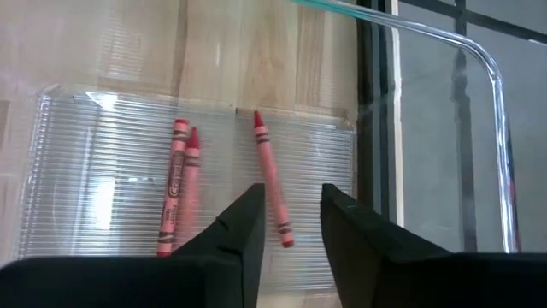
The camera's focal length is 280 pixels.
Determine the displacement, expressed in the gripper frame, that brings the fingertips to the red crayon at x=166, y=238. Answer in cm. No need to be exact.
That's 8cm left, 5cm down and 5cm forward.
gap between jaw tips and the pink crayon at x=274, y=191? Answer in cm. No need to be exact.
Looks like 8cm.
